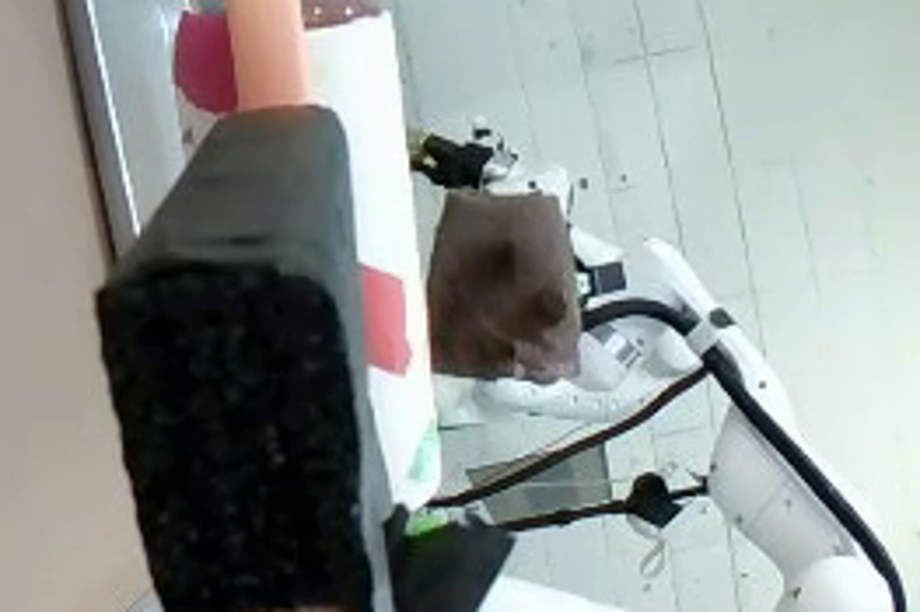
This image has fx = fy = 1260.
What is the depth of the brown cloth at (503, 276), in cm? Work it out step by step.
Actual size ~ 14.3 cm
Edge pixels: (503, 197), (503, 375)
Size in pixels = 375 - 197 = 178 px
Depth = focal length * actual size / size in pixels = 1260 * 14.3 / 178 = 101.2 cm
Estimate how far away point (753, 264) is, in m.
3.901
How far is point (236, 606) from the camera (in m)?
0.103
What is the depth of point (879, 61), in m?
3.770
